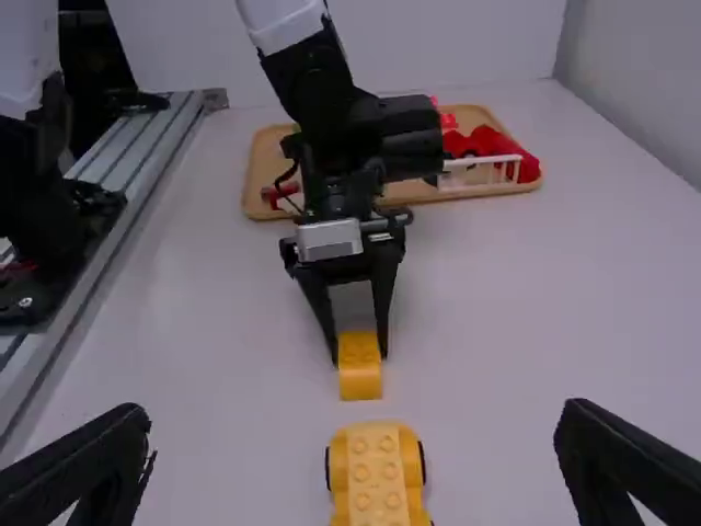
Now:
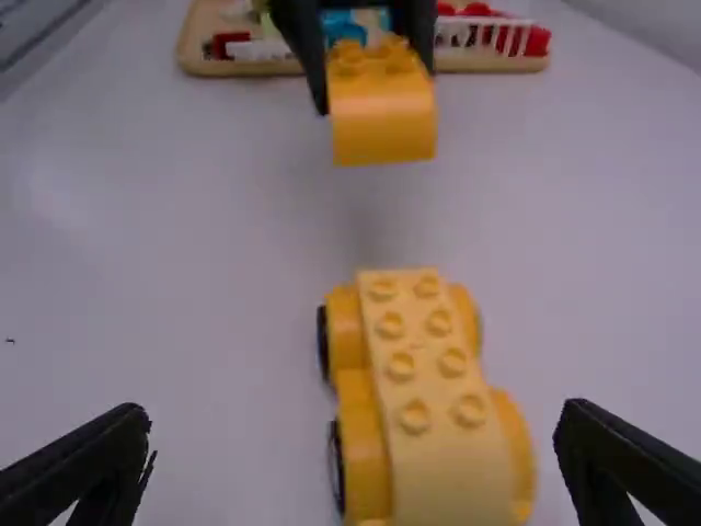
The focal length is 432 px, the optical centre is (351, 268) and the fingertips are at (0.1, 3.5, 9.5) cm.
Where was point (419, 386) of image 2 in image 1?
[370, 513]
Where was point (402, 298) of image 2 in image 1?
[370, 452]
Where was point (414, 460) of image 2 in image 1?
out of view
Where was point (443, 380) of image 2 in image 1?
[385, 510]
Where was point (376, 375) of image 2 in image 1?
[349, 503]
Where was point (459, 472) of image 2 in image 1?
out of view
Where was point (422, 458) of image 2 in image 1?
out of view
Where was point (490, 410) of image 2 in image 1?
out of view
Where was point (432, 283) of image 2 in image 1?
[390, 441]
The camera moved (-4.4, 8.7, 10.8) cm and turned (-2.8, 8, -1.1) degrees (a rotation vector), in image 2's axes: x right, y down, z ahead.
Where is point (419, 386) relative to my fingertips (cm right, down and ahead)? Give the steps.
In image 1: (370, 513)
Lens distortion: small
With the camera's turn undone = (370, 513) rotated by (2.8, -8, 1.1) degrees = (305, 487)
Disparity in x = 305 − 419 = -114 px
Pixels from centre = 305 − 351 = -46 px
Depth = (focal length × move right − pixels from centre × move ahead) / disparity = (432 × (-4.4) − (-46) × 10.8) / (-114) = (-1900.8 − (-496.8)) / (-114) = -1404 / (-114) = 12.3 cm
Right of the camera = (x − centre x) × depth / focal length = (419 − 351) × 12.3 / 432 = 1.9 cm
Down from the camera = (y − centre y) × depth / focal length = (386 − 268) × 12.3 / 432 = 3.4 cm
Offset = (right, down, depth) − fingertips = (1.9, 3.4, 12.3) − (0.1, 3.5, 9.5) = (1.8, -0.1, 2.8) cm
Between the fingers? no
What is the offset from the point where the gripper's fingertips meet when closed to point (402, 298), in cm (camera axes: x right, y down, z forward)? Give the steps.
In image 1: (370, 452)
Lens distortion: small
With the camera's turn undone = (370, 452) rotated by (2.8, -8, 1.1) degrees = (306, 428)
Disparity in y = 428 − 298 = 130 px
Pixels from centre = 428 − 268 = 160 px
Depth = (focal length × move down − pixels from centre × move ahead) / disparity = (432 × 8.7 − 160 × 10.8) / 130 = (3758.4 − 1728) / 130 = 2030.4 / 130 = 15.6 cm
Right of the camera = (x − centre x) × depth / focal length = (402 − 351) × 15.6 / 432 = 1.8 cm
Down from the camera = (y − centre y) × depth / focal length = (298 − 268) × 15.6 / 432 = 1.1 cm
Offset = (right, down, depth) − fingertips = (1.8, 1.1, 15.6) − (0.1, 3.5, 9.5) = (1.7, -2.4, 6.1) cm
Between the fingers? no
